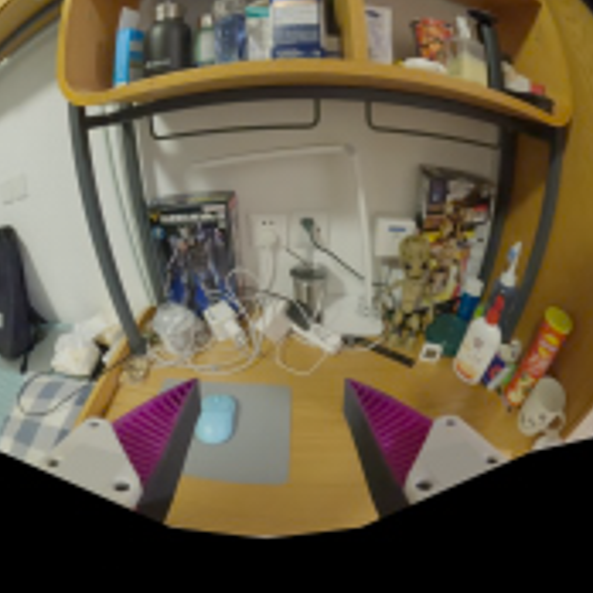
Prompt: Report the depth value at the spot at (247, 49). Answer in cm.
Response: The camera is 29.3 centimeters from the spot at (247, 49).

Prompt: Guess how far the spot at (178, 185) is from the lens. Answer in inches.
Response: It's 24.2 inches away.

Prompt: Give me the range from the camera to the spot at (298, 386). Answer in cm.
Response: Depth: 57.2 centimeters.

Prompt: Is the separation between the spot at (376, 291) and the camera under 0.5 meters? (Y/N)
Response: N

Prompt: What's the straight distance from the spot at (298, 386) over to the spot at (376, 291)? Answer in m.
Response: About 0.322 meters, straight-line.

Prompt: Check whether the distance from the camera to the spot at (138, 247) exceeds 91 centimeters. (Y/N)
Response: N

